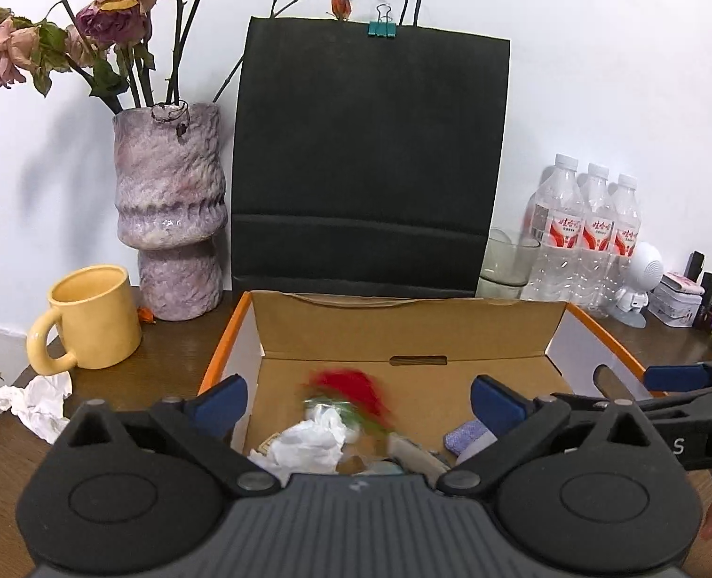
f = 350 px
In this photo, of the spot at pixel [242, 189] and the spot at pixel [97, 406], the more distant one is the spot at pixel [242, 189].
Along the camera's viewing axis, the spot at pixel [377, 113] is 29 cm out.
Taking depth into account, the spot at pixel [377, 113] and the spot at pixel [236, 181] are 15 cm apart.
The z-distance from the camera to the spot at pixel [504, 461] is 6 cm.
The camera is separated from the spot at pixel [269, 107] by 28 cm.
